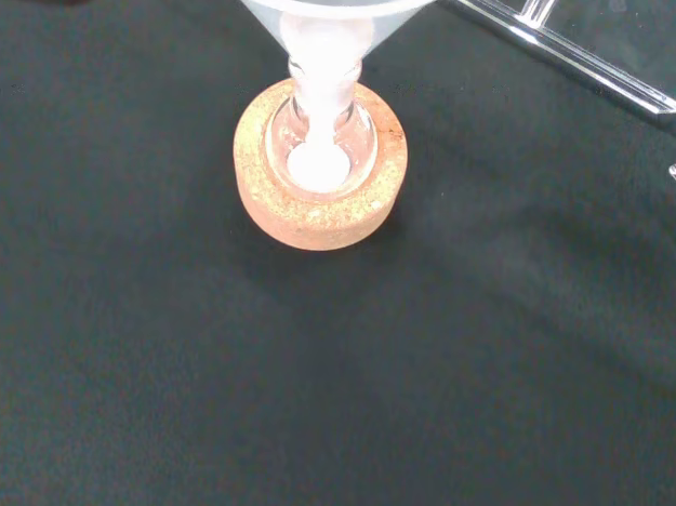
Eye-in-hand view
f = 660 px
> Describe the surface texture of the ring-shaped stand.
Speckled and grainy
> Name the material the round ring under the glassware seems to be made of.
Cork
> Estimate, in the real 3D scene, the distance from the surface at x=223, y=474 to the round-bottom flask located at x=319, y=145. In centimeters, please. No need to be exact.
15cm
> Give me the range from the camera to the surface at x=23, y=376. In centimeters, please. No need to be exact.
28cm
> What's the depth of the surface at x=144, y=109 in this frame (centimeters)? No need to be exact.
33cm
> The round-bottom flask located at x=319, y=145 is how far from the camera (centimeters)? No need to be exact.
29cm
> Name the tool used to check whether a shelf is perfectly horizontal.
A spirit level
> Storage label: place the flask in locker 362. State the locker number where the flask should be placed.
The flask should be placed in locker 362.
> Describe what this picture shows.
A funnel sits in the neck of a small clear glass flask with something white in it, resting on a cork ring on a dark surface.
